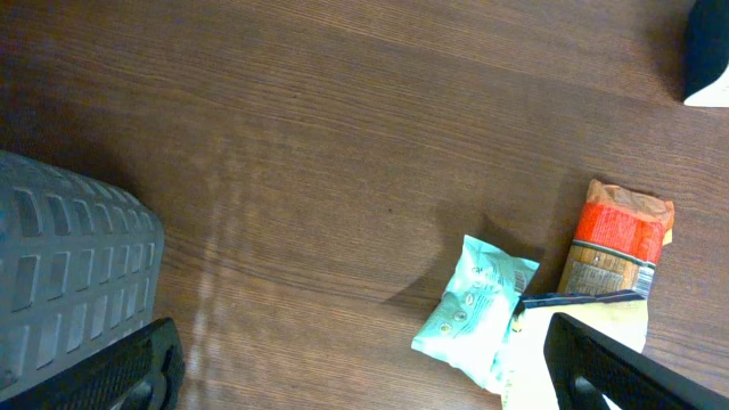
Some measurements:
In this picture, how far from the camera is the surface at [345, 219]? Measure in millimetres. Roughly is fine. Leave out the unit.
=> 377
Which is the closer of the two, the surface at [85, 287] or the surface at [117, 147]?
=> surface at [85, 287]
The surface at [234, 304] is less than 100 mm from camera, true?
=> no
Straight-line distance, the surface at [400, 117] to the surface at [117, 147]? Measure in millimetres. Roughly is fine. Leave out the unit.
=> 288
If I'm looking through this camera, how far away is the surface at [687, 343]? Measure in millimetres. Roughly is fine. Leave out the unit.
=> 388
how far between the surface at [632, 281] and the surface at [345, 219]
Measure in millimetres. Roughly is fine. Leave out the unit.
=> 285
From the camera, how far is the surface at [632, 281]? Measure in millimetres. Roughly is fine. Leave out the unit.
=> 353
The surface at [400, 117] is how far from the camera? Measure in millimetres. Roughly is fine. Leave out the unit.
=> 386
